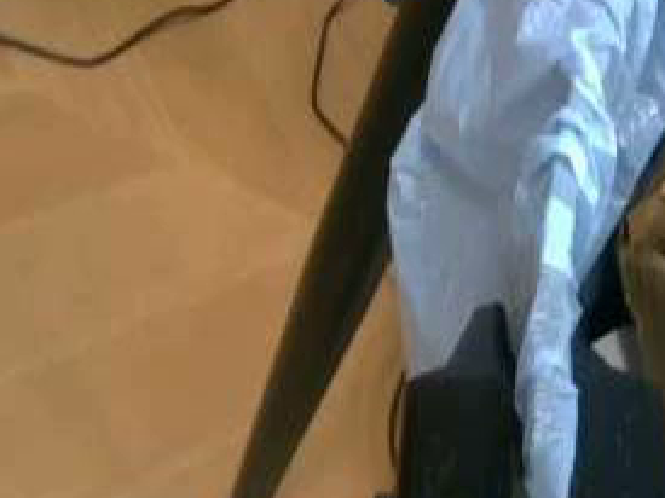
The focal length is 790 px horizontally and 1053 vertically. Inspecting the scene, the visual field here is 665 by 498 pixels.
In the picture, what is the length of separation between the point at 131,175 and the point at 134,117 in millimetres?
68

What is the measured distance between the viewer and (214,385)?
2.770 feet

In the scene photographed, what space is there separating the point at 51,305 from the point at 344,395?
0.307 metres

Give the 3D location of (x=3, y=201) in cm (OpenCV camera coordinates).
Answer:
(-34.2, -3.3, 89.6)

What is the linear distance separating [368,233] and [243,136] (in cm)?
60.1

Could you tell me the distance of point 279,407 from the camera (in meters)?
0.536

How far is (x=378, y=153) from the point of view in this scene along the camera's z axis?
1.316 ft

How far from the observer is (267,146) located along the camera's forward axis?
101.6 centimetres

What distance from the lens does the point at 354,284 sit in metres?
0.463

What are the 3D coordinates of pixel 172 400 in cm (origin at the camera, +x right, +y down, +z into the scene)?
(-16.0, 11.8, 82.8)

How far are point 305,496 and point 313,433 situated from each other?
0.056 m

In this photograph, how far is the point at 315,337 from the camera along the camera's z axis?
49.0 cm

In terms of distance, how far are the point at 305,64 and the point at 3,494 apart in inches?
22.22

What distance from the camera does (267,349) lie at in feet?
2.876

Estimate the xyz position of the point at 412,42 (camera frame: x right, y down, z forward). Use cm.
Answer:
(3.8, -7.1, 36.9)

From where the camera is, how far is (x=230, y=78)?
1055mm

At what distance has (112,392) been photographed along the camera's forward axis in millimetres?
818
